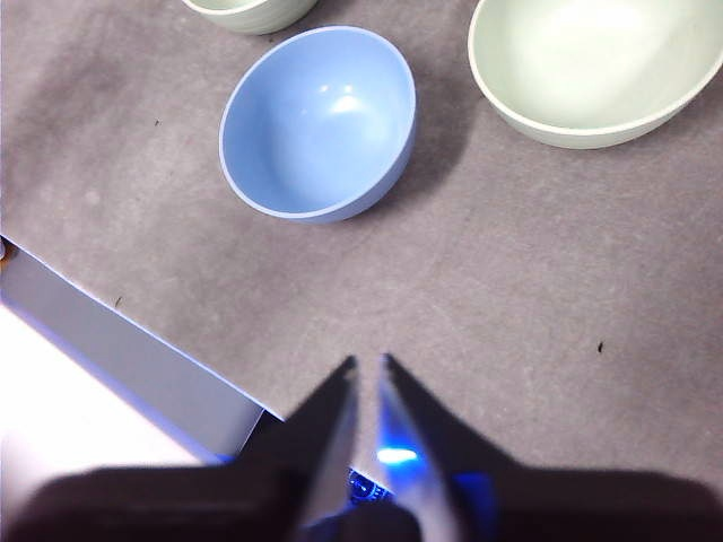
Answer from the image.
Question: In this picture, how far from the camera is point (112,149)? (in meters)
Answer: ~0.459 meters

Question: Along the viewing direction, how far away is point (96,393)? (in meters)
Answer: ~0.391 meters

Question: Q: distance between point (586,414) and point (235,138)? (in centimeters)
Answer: ~28.5 centimeters

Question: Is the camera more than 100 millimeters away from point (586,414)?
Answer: yes

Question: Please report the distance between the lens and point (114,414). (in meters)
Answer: ~0.381 meters

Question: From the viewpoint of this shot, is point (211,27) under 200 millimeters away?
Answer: no

